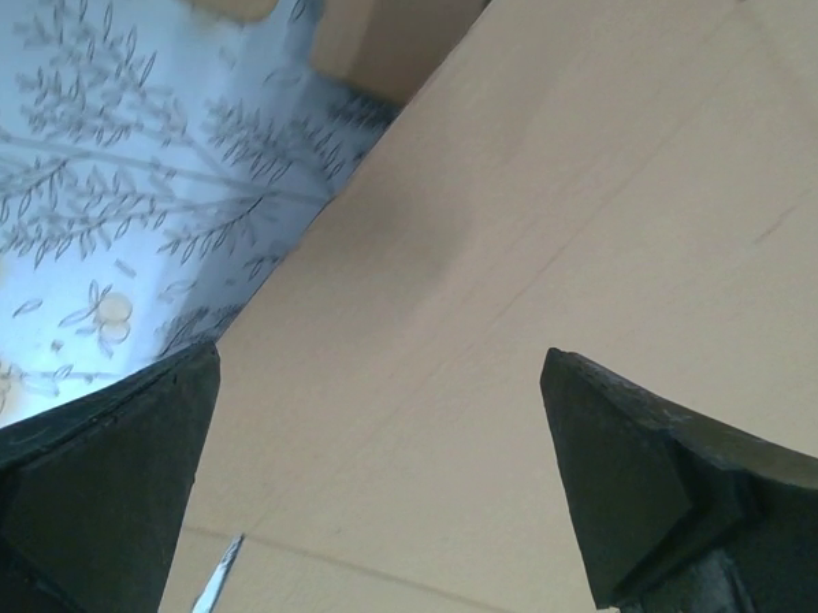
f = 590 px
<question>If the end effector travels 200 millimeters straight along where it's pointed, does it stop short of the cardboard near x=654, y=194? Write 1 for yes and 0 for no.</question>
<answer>0</answer>
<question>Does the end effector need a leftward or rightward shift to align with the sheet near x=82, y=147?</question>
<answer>left</answer>
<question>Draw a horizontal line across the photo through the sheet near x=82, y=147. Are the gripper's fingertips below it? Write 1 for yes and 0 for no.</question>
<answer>1</answer>
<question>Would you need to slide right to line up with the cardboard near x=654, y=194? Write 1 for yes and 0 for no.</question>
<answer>1</answer>
